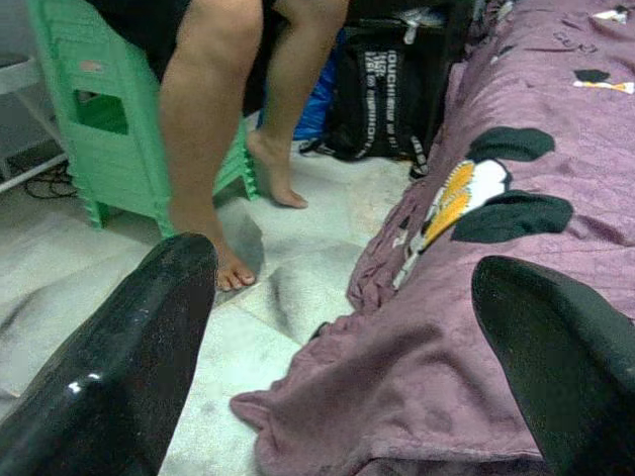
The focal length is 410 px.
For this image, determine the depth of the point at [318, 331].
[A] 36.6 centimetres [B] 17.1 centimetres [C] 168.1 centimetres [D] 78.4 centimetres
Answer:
D
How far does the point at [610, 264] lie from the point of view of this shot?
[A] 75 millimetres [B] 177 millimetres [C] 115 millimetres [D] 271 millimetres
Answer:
D
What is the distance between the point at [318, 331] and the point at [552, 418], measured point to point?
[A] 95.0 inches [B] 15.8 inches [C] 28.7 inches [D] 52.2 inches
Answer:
C
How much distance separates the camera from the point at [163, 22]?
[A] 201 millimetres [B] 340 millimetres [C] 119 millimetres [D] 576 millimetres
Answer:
D
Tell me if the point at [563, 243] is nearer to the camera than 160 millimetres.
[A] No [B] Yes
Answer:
A
